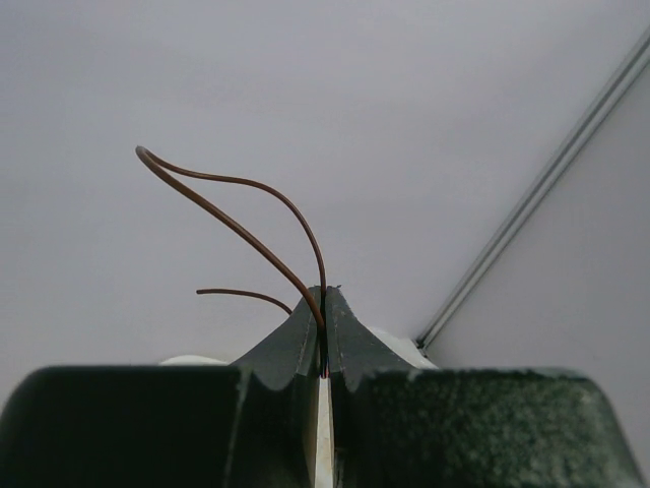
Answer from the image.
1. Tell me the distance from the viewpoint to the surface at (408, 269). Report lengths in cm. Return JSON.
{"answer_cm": 81.4}
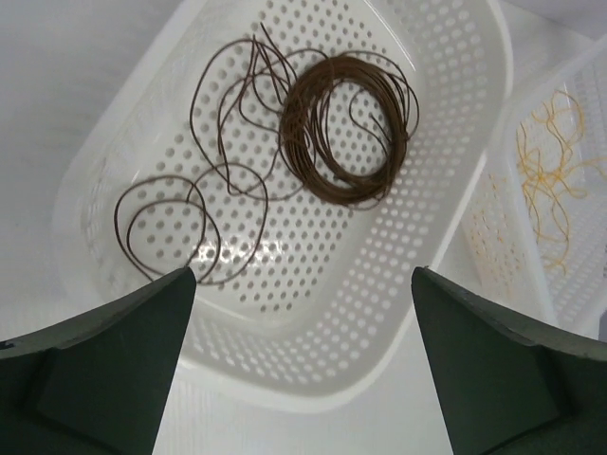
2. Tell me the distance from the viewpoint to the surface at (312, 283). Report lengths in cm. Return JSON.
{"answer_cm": 33.6}
